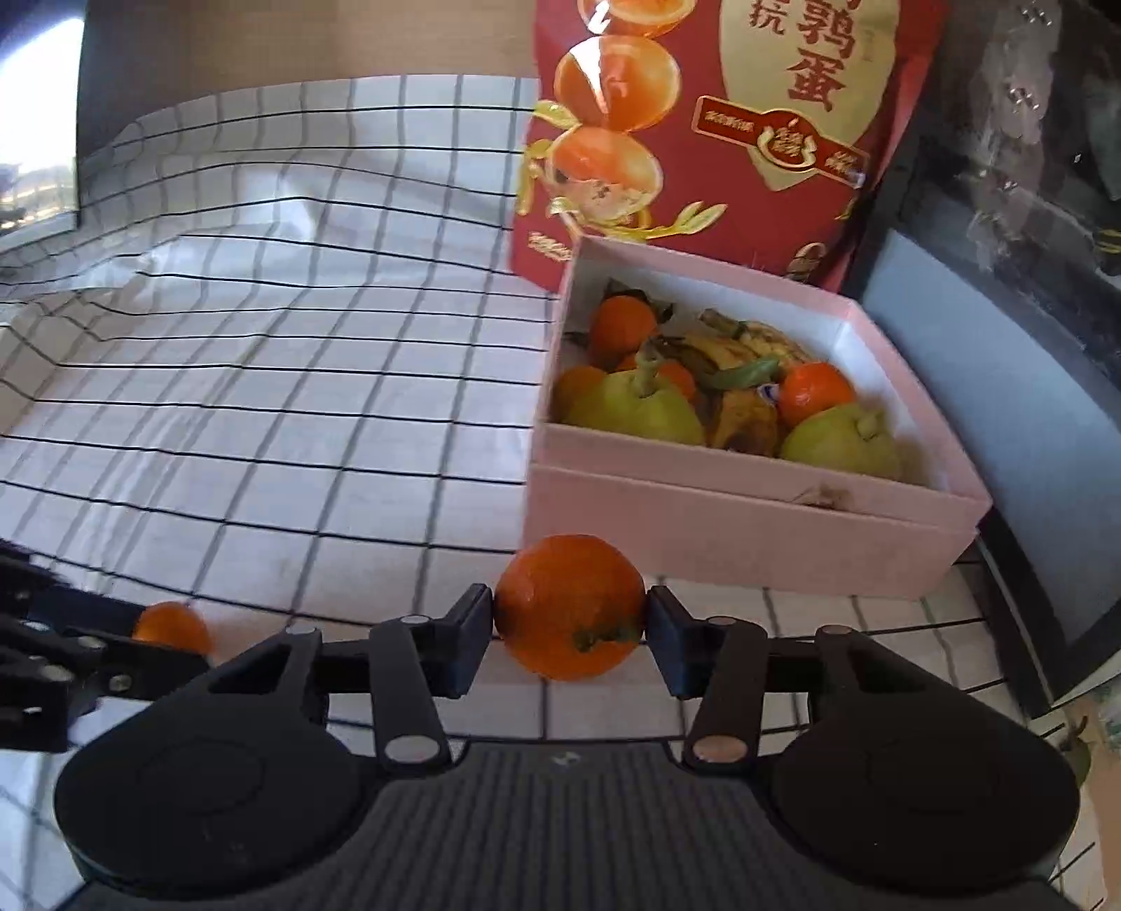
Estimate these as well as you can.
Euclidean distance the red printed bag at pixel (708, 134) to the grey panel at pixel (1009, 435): 24.6 centimeters.
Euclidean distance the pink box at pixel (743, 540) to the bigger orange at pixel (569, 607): 9.0 centimeters.
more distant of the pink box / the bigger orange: The pink box.
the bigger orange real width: 3.6 centimeters.
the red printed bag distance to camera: 26.3 centimeters.
